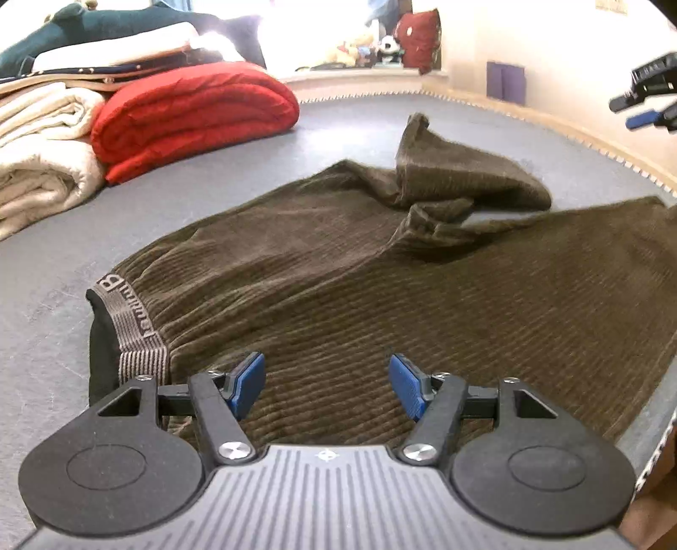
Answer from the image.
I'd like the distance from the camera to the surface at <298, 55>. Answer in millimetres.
The depth is 1305 mm.
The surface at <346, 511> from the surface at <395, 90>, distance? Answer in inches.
Approximately 63.0 in.
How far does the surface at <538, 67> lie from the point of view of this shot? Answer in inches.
Estimated at 39.0 in.
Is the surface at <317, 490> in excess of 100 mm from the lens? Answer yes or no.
no
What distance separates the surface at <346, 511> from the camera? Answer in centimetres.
I'd estimate 4.3 cm.
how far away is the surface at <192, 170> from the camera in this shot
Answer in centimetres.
It's about 61.7 cm away.
